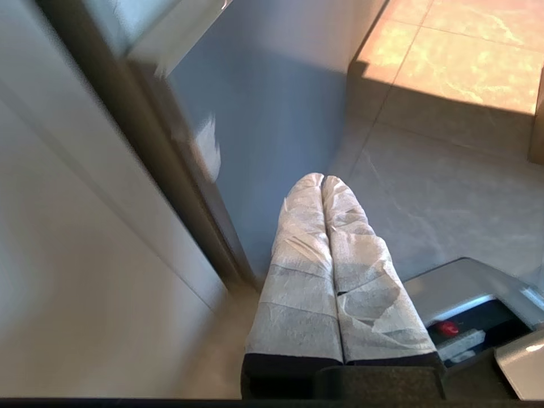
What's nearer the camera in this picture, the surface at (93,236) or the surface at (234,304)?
The surface at (93,236).
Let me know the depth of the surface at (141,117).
Approximately 45.3 cm.
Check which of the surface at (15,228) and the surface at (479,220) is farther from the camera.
The surface at (479,220).
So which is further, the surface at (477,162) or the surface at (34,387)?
The surface at (477,162).
